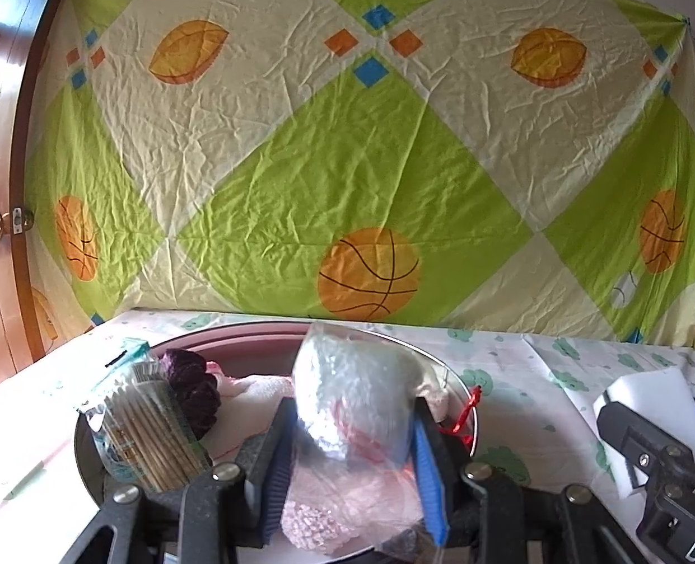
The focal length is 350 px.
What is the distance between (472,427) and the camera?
0.586 feet

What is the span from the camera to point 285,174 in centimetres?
45.3

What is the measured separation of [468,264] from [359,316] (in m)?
0.180

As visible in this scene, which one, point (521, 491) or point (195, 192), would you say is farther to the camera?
point (195, 192)

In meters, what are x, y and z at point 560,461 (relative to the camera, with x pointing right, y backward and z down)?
(0.179, -0.214, 0.144)

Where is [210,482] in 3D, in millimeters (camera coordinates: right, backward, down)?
(-33, -66, 46)

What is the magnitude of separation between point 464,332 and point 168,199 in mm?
504

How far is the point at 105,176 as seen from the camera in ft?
1.533

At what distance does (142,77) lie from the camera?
0.425 metres

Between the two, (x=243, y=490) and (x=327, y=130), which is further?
(x=327, y=130)

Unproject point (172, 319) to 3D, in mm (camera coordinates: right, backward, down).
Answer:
(-293, -519, 56)

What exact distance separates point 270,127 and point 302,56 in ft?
0.386

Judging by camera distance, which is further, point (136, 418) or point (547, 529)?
point (136, 418)

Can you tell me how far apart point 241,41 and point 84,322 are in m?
0.637

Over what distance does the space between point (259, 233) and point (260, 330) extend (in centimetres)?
19.6

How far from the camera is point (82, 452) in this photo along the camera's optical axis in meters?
0.129

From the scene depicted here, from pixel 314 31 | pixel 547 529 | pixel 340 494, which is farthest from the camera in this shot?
pixel 314 31

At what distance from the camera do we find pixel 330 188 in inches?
17.82

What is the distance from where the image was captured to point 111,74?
424mm

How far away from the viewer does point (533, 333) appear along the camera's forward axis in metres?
0.507

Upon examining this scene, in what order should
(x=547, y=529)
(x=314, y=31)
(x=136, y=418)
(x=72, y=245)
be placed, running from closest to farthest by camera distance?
(x=547, y=529) → (x=136, y=418) → (x=314, y=31) → (x=72, y=245)

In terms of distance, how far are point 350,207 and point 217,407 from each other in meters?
0.332

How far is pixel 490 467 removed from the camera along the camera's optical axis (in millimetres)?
71
